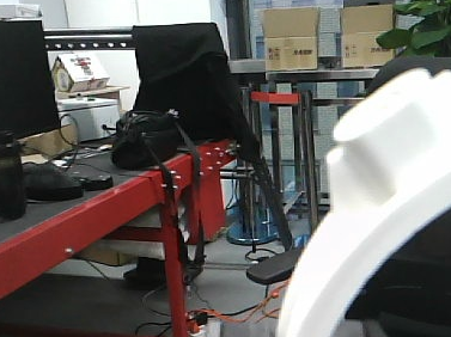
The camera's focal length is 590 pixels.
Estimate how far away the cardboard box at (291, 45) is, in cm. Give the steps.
Actual size ≈ 29.0 cm
Edge pixels: (291, 8), (291, 69)
Size in pixels = 69 - 8 = 61 px
Distance = focal length * actual size / size in pixels = 590 * 29.0 / 61 = 280.5 cm
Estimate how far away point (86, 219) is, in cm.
151.3
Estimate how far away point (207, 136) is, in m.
2.295
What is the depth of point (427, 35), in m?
2.603
